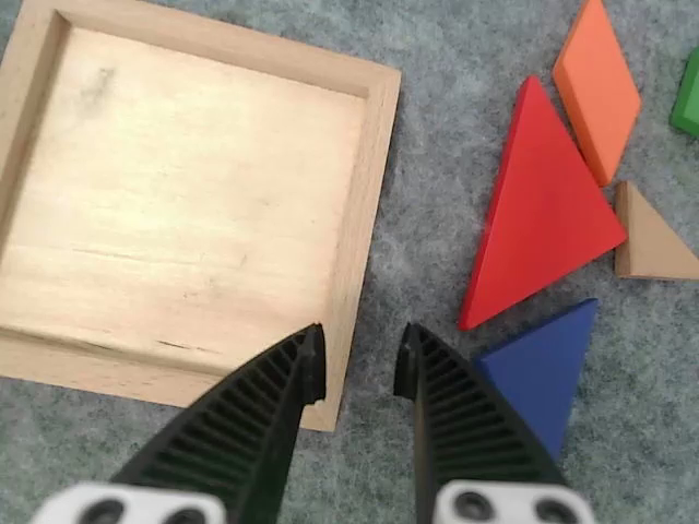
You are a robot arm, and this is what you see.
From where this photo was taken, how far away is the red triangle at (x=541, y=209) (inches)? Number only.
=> 6.8
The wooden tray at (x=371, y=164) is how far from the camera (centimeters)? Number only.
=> 16.8
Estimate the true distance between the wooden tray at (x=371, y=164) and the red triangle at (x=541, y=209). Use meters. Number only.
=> 0.061
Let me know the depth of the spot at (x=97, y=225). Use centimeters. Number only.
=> 15.7
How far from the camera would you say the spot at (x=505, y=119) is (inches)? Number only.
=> 7.3
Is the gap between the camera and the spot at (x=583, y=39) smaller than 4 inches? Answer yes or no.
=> No.
